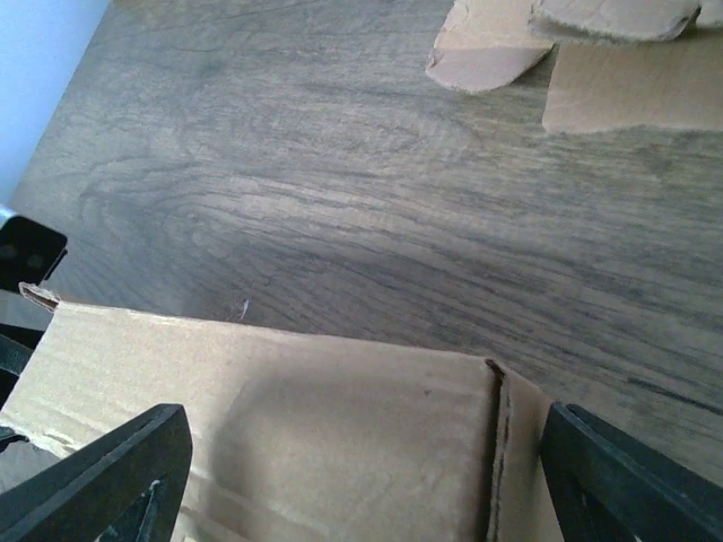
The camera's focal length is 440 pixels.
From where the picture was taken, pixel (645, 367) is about 5 in away.
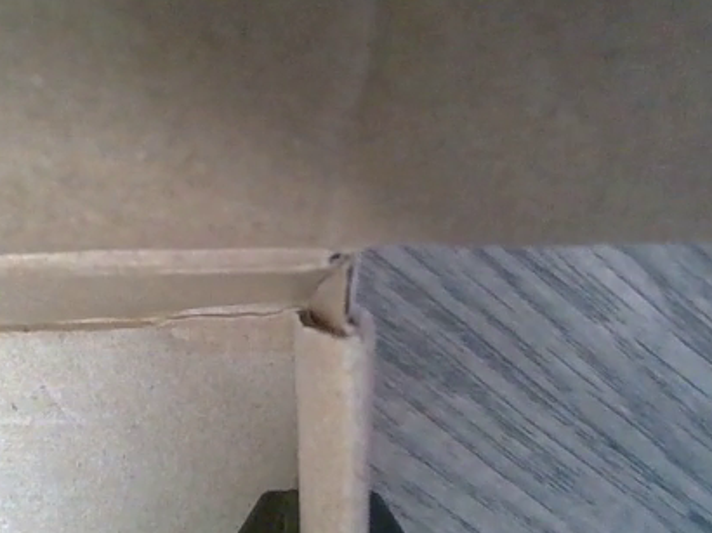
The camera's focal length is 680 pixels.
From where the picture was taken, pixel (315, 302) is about 4 in away.
